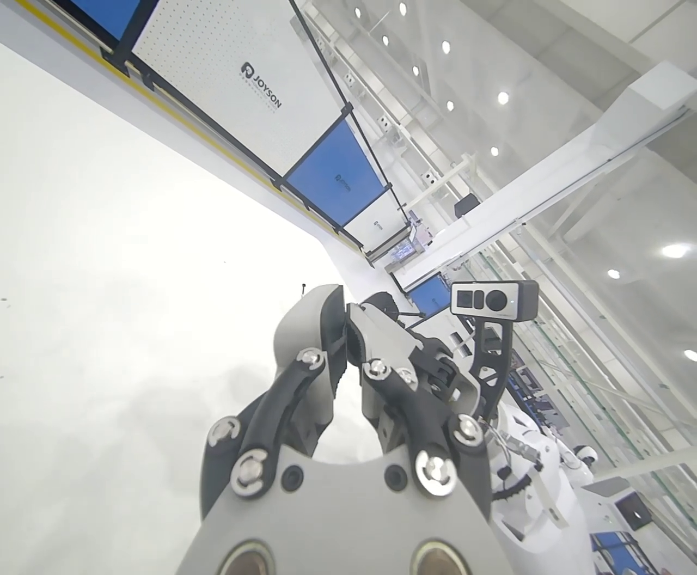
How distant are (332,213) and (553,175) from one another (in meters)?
2.273

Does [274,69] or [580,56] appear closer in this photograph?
[274,69]

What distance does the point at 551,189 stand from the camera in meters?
2.324

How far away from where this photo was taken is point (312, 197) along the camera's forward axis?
2726 millimetres

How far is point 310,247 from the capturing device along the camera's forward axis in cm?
66.9

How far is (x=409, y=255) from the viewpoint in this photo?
171.67 inches

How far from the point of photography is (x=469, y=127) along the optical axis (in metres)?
4.125

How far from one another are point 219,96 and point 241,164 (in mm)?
433

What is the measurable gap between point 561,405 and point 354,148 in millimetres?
5535

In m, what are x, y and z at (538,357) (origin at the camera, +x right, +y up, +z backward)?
(3.754, -1.043, -4.651)

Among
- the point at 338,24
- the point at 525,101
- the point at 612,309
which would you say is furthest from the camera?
the point at 338,24

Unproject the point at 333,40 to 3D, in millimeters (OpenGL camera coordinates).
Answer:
(-166, 5399, -4956)

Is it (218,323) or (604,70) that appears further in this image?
(604,70)

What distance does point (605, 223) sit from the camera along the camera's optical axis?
2964 mm

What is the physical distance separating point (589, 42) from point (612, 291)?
3.051 metres

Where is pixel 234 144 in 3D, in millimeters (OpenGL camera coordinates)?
(-839, 1237, -1917)

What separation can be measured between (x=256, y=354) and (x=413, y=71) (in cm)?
622.5

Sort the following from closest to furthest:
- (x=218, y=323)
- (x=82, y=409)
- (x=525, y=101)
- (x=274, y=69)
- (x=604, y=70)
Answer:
(x=82, y=409) → (x=218, y=323) → (x=274, y=69) → (x=604, y=70) → (x=525, y=101)

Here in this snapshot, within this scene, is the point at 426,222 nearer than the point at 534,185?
No

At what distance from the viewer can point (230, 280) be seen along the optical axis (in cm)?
33.2

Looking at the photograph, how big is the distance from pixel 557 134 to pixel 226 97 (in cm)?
356.0

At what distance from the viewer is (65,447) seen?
13.3 cm

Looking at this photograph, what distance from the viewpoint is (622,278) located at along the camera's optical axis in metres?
3.139
